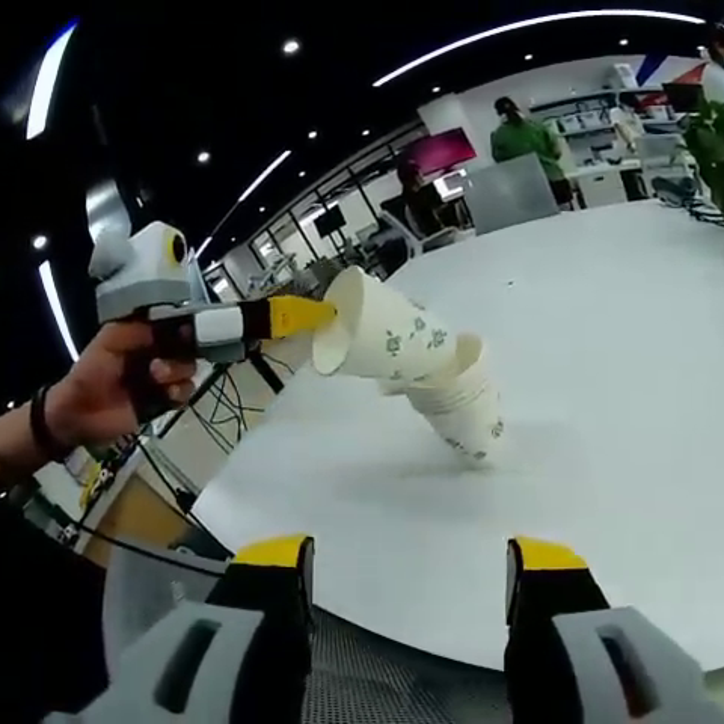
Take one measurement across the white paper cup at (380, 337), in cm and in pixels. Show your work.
True size ≈ 5.7 cm
Endpoints: (357, 376), (405, 298)
Apparent size = √((405 - 357)² + (376 - 298)²) = 92 px
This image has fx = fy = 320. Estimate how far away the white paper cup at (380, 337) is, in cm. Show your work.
Depth = focal length × true size / apparent size = 320 × 5.7 / 92 = 19.8 cm
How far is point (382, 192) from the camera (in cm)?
435.6
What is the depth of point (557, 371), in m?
0.333
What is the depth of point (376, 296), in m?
0.180
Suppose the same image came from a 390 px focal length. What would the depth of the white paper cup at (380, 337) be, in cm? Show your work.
Depth = focal length × true size / apparent size = 390 × 5.7 / 92 = 24.2 cm
